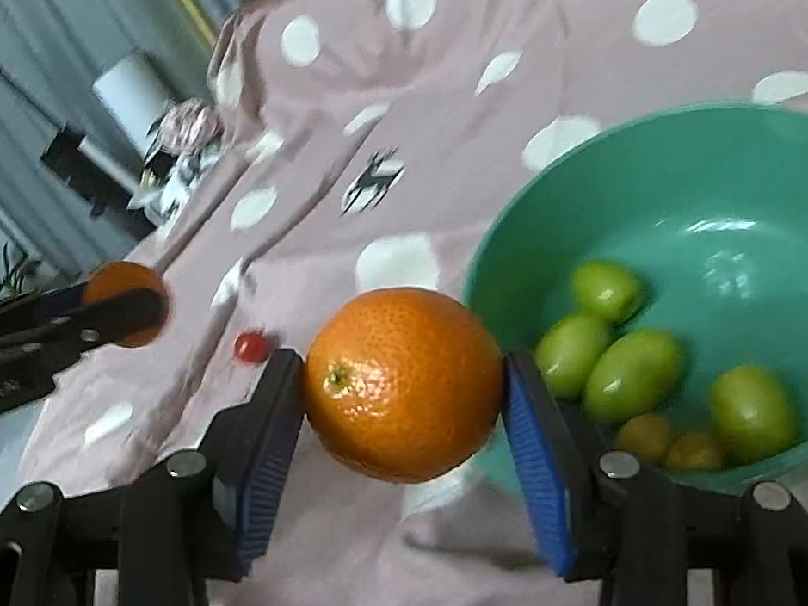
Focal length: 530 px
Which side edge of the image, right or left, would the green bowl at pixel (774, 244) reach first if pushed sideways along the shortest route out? right
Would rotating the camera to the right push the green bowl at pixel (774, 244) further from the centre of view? no
